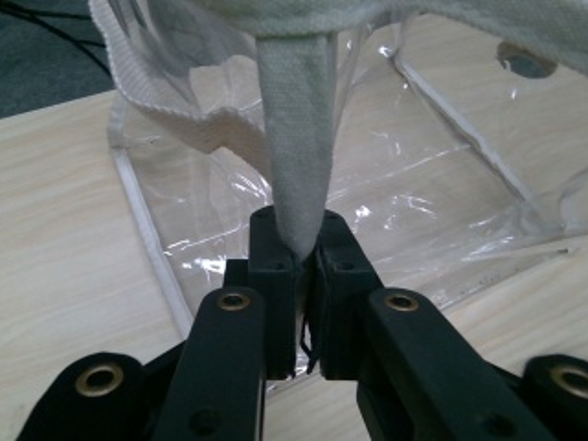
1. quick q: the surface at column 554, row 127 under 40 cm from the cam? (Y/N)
Y
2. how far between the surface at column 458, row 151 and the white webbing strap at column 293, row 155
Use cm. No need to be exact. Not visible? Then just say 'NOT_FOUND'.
26 cm
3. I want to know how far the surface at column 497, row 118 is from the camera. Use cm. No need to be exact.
33 cm
